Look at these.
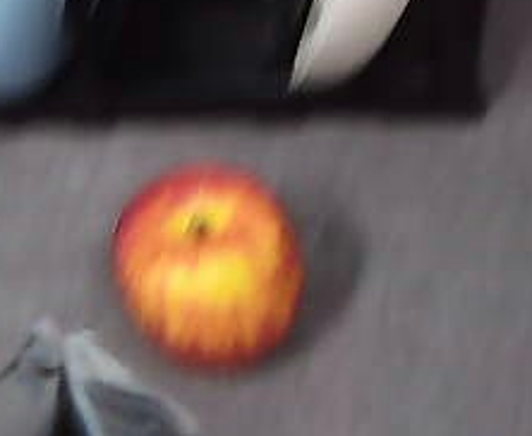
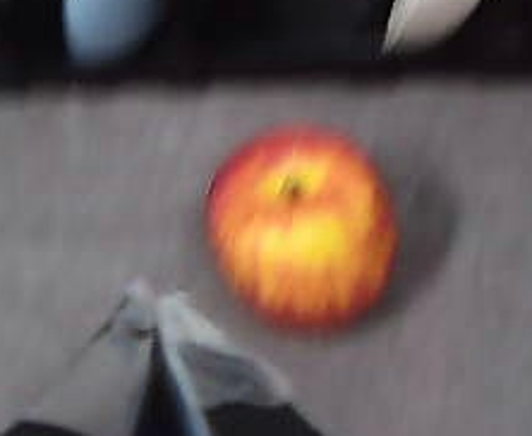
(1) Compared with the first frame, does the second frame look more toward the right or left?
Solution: left
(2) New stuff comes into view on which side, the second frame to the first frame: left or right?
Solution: right
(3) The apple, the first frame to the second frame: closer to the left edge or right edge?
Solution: right edge
